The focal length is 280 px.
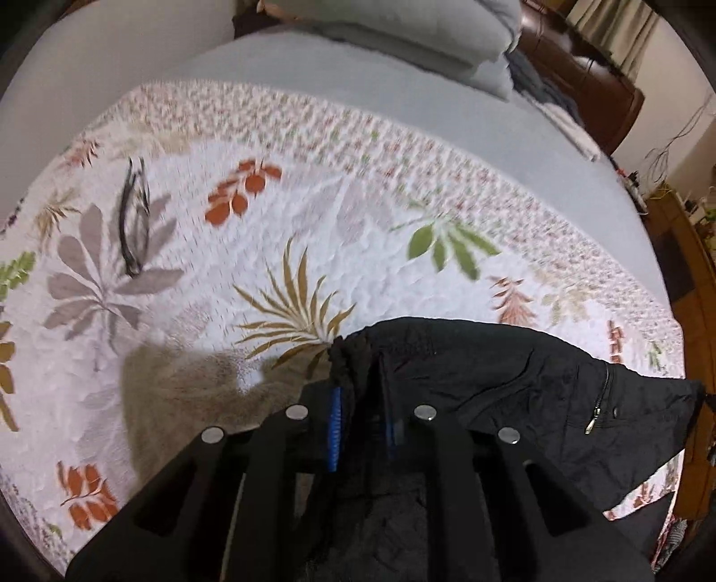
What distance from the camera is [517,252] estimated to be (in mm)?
323

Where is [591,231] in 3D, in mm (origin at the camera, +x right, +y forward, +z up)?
(508, 428, 138)

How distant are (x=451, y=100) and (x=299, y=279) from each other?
1.910 ft

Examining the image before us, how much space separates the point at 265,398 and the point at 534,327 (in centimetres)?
30.0

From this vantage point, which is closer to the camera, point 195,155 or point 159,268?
point 159,268

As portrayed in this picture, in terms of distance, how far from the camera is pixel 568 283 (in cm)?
33.6

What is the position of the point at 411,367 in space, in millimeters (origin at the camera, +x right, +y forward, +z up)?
(36, 180, -49)

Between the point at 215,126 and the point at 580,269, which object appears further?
the point at 580,269

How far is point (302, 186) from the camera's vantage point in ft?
0.846

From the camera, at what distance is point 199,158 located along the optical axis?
0.238 metres

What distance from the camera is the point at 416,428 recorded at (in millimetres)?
73

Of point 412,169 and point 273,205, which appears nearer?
point 273,205

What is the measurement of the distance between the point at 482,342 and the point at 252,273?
7.45 inches

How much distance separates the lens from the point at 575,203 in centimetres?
45.6

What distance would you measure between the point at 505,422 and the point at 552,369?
0.240 feet

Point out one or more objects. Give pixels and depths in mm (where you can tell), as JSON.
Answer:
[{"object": "zipped pocket", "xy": [599, 399]}, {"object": "leaf-patterned quilt", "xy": [277, 233], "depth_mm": 227}]

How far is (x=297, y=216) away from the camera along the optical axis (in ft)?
0.790

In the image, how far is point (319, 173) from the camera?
0.273 metres
